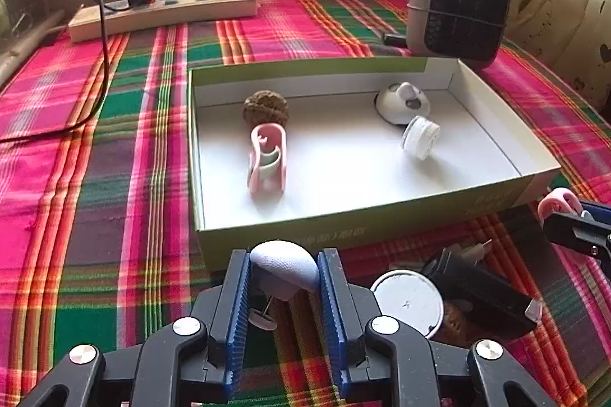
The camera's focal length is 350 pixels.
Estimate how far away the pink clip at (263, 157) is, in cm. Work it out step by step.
Real size ≈ 2.1 cm
Opposite edges: (249, 157), (286, 159)
Size in pixels = √((286 − 249)² + (159 − 157)²) = 37 px
Depth = focal length × real size ÷ size in pixels = 350 × 2.1 ÷ 37 = 19.9 cm
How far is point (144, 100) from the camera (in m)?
0.269
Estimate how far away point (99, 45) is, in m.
0.361
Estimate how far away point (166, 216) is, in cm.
19.0
